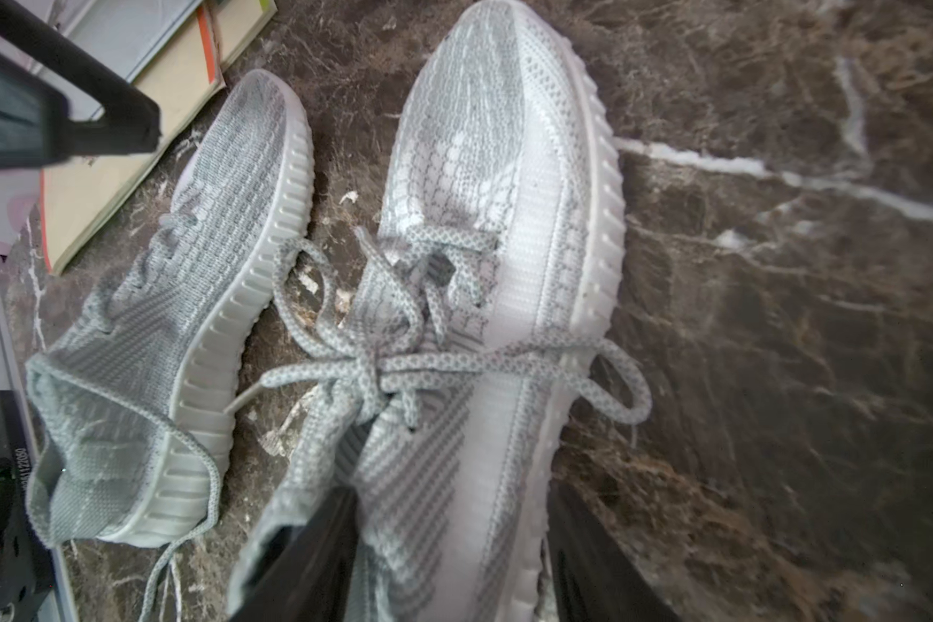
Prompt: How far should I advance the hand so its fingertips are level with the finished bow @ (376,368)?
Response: Still 0.5 in.

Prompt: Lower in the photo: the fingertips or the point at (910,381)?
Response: The fingertips are lower in the photo.

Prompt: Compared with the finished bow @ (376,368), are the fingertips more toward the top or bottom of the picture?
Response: The fingertips are closer to the bottom edge than the finished bow @ (376,368).

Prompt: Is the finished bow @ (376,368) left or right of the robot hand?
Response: Left, no doubt.

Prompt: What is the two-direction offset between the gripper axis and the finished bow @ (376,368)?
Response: Move 0.8 in left and 1.3 in up.

